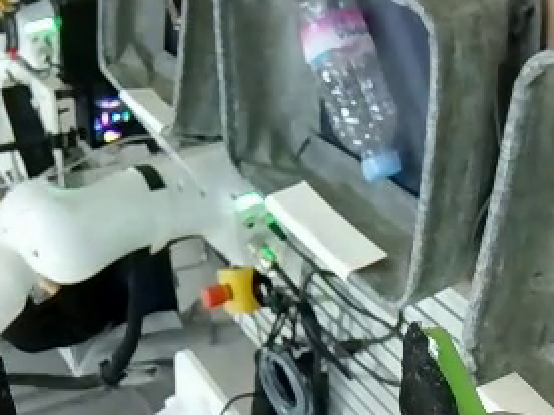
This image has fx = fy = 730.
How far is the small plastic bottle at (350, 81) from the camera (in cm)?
62.4
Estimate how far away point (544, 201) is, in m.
0.398
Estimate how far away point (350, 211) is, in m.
0.610
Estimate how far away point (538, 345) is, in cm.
44.2
